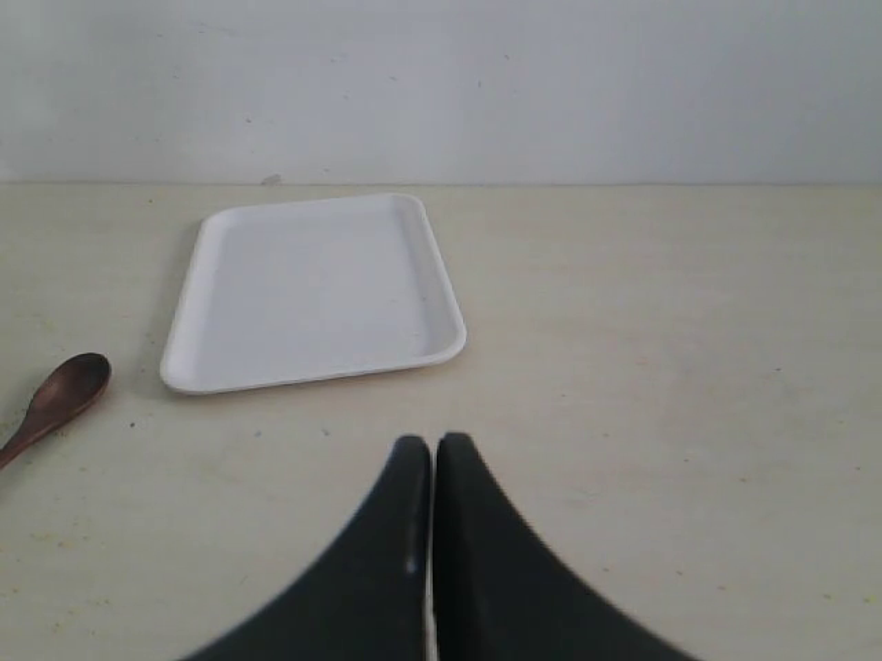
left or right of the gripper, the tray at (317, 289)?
Left.

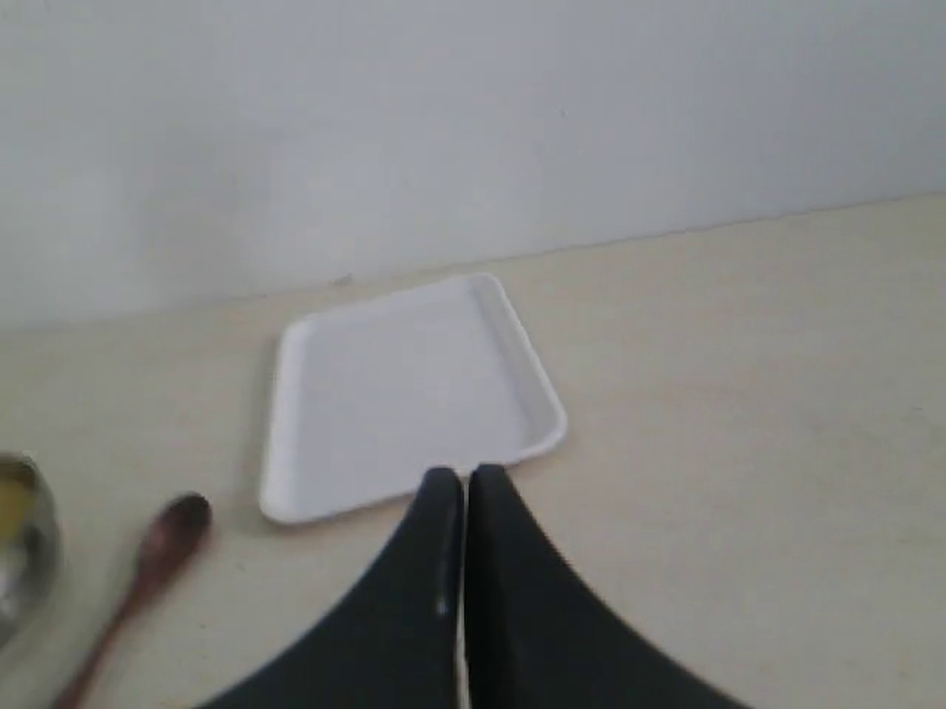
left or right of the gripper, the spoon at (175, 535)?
Left.

